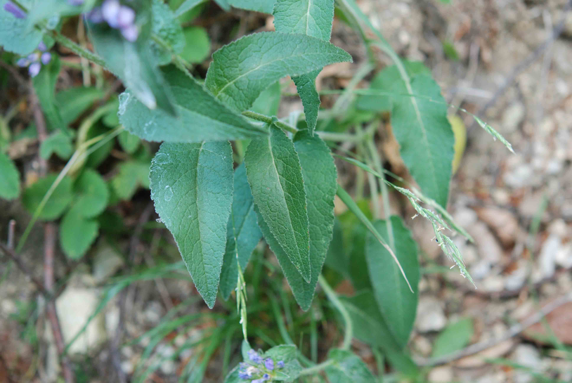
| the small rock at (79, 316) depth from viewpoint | 37 cm |
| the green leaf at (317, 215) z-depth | 24 cm |
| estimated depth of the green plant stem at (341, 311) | 31 cm |
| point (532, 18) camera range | 43 cm |
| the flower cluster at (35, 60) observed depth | 28 cm |
